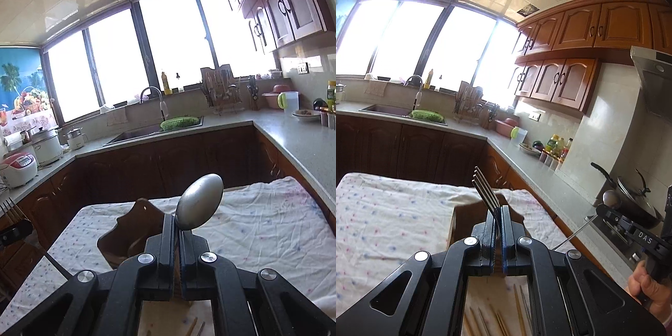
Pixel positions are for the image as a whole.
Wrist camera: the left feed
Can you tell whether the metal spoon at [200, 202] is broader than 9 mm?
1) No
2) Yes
2
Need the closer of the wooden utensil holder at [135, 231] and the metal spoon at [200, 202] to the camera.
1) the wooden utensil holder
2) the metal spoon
2
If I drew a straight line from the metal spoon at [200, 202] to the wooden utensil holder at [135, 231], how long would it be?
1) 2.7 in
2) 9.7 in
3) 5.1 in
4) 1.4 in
2
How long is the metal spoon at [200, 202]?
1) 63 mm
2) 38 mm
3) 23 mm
2
